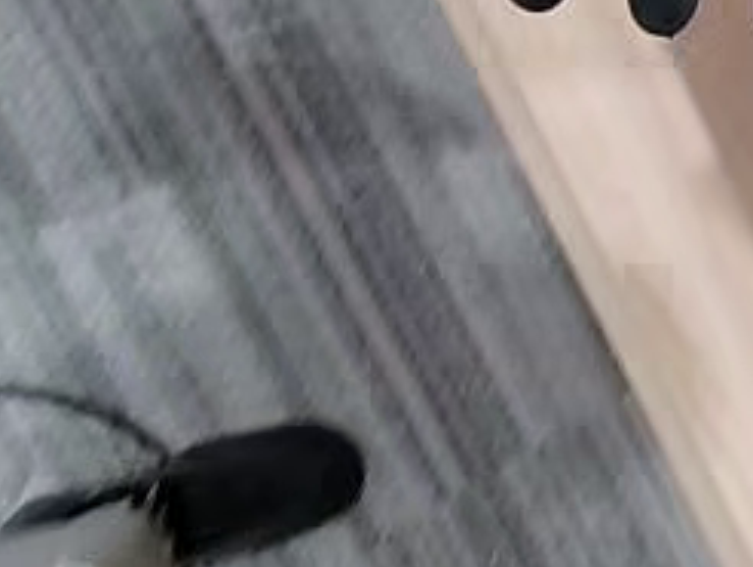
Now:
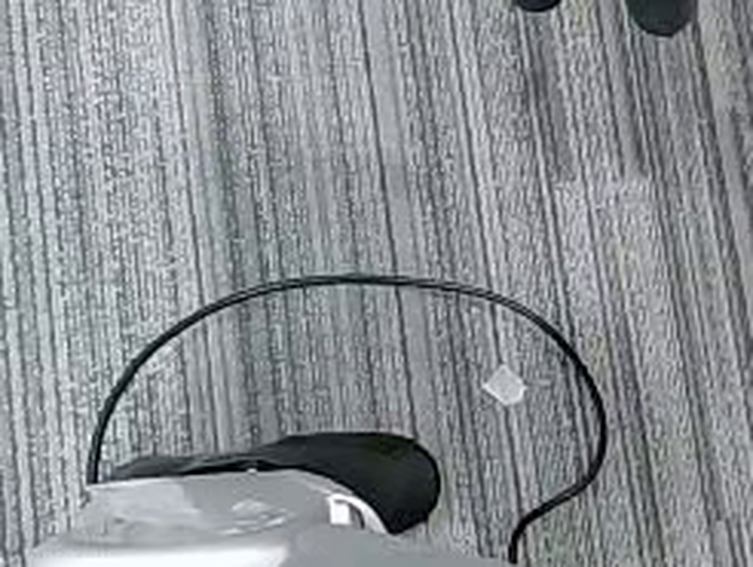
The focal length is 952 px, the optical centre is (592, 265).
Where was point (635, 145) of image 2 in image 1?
[138, 151]
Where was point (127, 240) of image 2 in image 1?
out of view
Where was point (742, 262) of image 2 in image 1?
[321, 242]
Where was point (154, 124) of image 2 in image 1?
out of view
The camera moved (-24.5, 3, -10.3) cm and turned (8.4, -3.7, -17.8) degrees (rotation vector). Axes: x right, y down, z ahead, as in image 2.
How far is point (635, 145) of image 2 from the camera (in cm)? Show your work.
In image 1: (138, 151)
Lens distortion: small
Without the rotation = (138, 151) rotated by (-8.4, 3.7, 17.8) degrees = (250, 172)
Shift in x = 250 - 635 = -385 px
Pixels from centre = 250 - 592 = -342 px
Depth = (focal length × move right - pixels from centre × move ahead) / shift = (952 × (-24.5) - (-342) × (-10.3)) / (-385) = (-23324 - 3522.6) / (-385) = -26846.6 / (-385) = 69.7 cm
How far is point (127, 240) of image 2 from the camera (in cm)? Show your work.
In image 1: out of view, so can't triangulate
Estimated depth ≈ 56.5 cm
